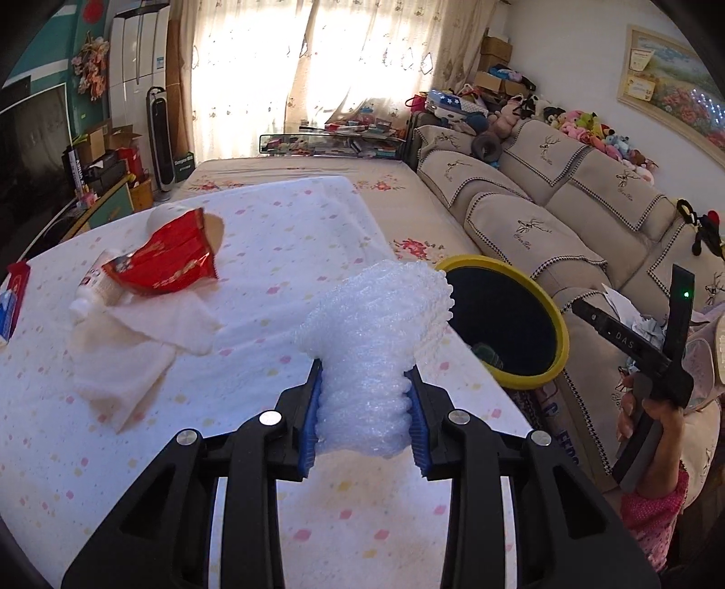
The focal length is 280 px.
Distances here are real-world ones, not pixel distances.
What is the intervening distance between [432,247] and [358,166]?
1.10 metres

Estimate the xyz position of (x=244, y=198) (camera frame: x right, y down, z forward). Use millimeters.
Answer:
(-154, -133, 330)

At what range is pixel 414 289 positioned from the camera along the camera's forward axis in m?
0.13

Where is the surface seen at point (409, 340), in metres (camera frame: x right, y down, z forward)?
(0.020, 0.017, 0.111)

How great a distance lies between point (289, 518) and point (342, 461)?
0.169ft

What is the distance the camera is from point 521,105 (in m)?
1.59

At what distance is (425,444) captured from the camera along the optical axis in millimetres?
69

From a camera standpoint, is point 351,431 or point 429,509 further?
point 429,509

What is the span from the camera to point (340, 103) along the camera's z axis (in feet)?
7.11

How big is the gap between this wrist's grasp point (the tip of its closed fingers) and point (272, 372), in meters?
0.09

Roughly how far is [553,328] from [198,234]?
0.47 m

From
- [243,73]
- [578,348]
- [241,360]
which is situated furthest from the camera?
[243,73]

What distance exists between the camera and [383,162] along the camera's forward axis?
2.14m

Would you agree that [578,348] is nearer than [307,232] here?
No

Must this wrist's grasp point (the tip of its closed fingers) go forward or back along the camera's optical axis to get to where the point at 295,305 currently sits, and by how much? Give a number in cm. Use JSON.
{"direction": "forward", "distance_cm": 11.0}

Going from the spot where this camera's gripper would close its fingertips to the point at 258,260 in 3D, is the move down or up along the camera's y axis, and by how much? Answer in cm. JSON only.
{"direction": "up", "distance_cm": 7.4}

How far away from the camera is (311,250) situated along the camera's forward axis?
0.985 ft

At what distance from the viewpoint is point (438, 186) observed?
1661 mm

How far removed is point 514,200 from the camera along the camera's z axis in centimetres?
120.2

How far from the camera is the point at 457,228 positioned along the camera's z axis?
1.48 metres

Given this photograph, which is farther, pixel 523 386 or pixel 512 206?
pixel 512 206

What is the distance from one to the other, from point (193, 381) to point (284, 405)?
137mm

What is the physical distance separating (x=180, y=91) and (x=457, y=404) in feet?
9.53

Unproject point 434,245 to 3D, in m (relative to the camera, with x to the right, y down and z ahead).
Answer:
(0.365, -0.261, 1.321)

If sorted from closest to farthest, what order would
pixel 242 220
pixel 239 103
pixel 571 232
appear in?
1. pixel 242 220
2. pixel 571 232
3. pixel 239 103

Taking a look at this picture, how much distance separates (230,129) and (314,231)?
2.58 metres

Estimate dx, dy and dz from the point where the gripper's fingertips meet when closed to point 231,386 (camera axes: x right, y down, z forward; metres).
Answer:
(-0.093, 0.028, 0.048)
